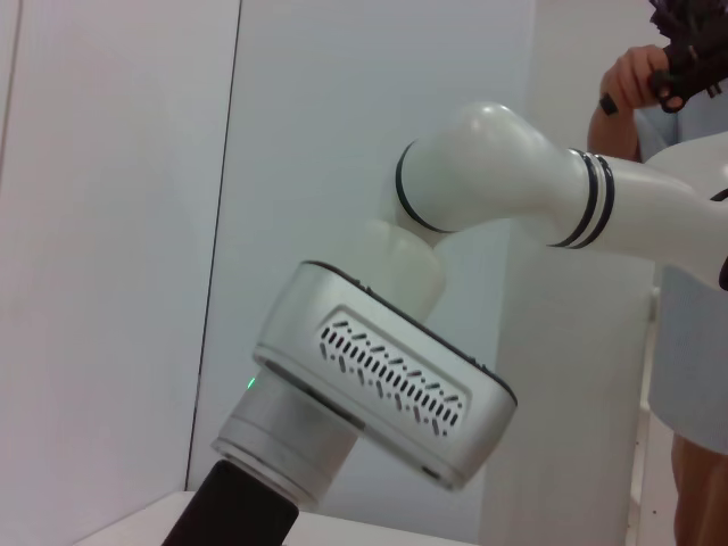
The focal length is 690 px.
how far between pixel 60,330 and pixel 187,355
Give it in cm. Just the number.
25.9
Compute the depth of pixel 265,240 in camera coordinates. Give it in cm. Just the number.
92.2
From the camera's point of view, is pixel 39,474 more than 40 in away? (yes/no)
no
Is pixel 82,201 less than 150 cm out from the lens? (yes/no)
yes
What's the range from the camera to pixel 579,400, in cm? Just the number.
192.0
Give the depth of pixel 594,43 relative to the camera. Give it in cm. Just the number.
195.6
